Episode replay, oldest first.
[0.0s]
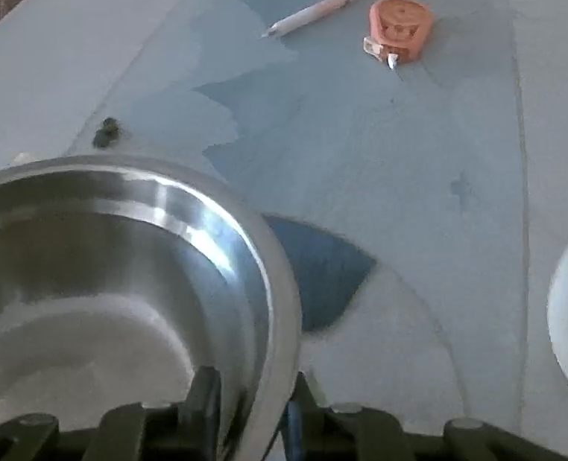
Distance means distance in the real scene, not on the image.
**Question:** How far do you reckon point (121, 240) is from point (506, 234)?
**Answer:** About 0.218 meters

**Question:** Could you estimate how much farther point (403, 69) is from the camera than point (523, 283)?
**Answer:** About 0.116 meters

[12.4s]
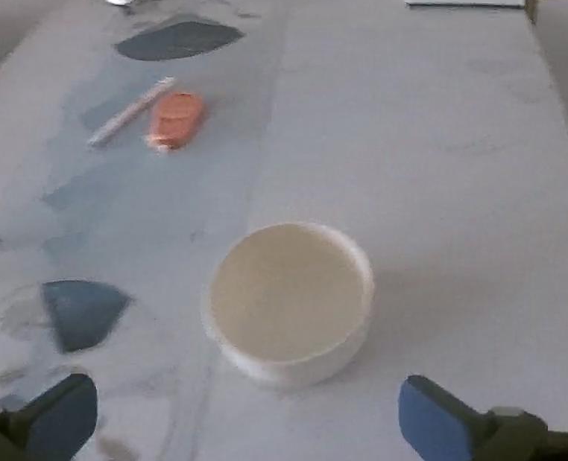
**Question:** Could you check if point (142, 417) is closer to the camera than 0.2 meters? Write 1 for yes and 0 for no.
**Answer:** 0

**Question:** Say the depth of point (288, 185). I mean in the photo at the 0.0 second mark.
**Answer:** About 0.331 meters

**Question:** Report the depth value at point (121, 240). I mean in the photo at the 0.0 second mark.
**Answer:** About 0.195 meters

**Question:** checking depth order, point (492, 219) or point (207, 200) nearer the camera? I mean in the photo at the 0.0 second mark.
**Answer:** Point (207, 200)

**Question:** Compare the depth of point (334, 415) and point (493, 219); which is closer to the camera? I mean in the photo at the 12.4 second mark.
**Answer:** Point (334, 415)

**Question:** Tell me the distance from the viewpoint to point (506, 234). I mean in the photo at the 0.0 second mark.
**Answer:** About 0.306 meters

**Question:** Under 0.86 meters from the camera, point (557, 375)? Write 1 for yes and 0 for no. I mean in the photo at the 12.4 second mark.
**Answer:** 1

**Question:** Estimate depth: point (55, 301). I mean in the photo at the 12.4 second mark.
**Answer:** About 0.468 meters

